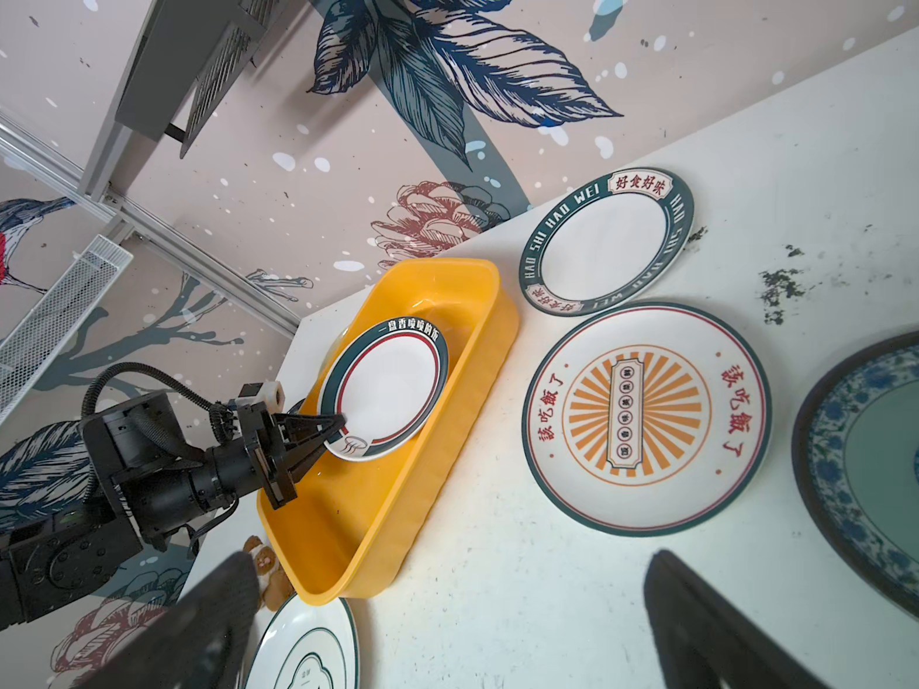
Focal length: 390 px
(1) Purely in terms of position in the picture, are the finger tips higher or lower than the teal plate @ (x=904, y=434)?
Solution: lower
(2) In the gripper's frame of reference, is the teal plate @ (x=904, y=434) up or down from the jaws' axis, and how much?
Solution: down 5.0 cm
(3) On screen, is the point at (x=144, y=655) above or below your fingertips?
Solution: below
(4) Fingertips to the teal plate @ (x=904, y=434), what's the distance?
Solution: roughly 27.6 cm
